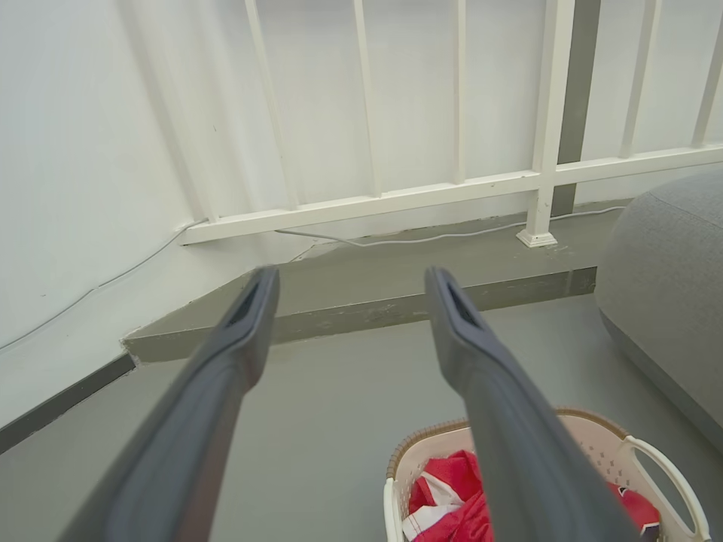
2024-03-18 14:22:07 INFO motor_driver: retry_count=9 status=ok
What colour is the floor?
The floor is grey.
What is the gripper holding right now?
Nothing
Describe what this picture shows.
Two dark gripper fingers reach over a grey floor towards a pale basket with red and white fabric in it, with a white railing and wall behind and a rounded grey object at the right.
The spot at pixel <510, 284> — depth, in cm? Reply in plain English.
That's 80.7 centimeters.
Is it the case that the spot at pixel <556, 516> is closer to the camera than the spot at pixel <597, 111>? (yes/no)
Yes.
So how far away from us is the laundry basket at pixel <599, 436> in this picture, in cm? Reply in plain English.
Somewhere near 44.1 centimeters.
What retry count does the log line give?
9
